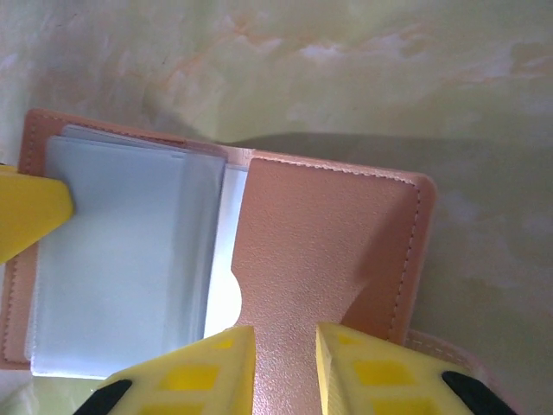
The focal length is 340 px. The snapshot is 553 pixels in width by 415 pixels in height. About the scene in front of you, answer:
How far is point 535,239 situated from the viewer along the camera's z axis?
0.281 feet

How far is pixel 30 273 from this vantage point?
128mm

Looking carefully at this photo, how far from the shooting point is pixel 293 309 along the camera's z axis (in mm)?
99

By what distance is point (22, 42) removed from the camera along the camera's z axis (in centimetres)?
21.8

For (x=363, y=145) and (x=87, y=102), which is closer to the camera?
(x=363, y=145)

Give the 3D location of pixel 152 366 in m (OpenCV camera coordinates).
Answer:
(-0.026, 0.033, 0.069)

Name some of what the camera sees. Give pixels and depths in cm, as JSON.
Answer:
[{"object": "pale pockets", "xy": [130, 251], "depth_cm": 12.6}]

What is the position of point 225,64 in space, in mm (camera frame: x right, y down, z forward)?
(-22, -58, 135)

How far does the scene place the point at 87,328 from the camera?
0.13 m

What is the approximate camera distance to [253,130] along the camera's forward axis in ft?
0.42

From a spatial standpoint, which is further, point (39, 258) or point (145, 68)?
point (145, 68)

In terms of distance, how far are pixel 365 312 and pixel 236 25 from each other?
0.381 feet

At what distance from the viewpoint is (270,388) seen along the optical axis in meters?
0.10

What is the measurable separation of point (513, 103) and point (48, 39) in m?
0.24

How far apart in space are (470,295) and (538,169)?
37 millimetres

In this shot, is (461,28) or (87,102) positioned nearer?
(461,28)

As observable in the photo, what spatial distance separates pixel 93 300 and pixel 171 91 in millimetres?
93

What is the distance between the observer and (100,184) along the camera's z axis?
12.6 cm
